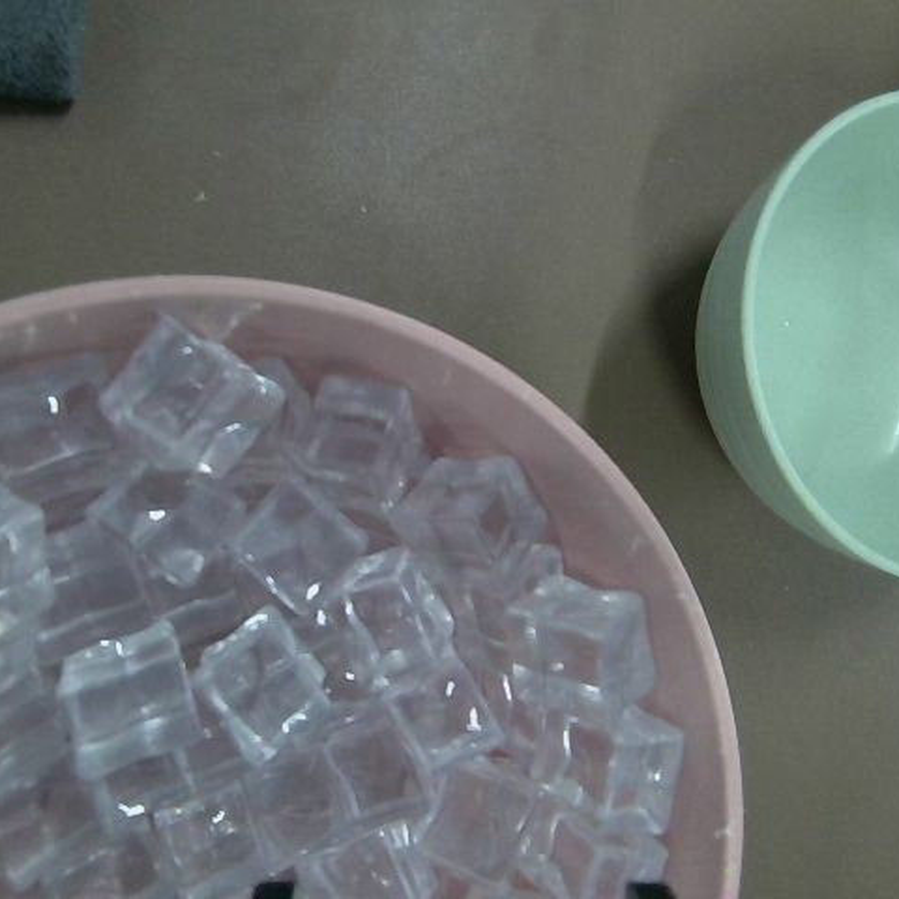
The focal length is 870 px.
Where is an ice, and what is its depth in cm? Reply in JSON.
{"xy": [186, 401], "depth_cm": 16.5}
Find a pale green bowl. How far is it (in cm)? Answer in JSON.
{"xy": [840, 328], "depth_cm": 28.4}
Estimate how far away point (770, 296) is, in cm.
27.7
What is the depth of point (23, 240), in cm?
23.0
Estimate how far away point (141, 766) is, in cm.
18.6
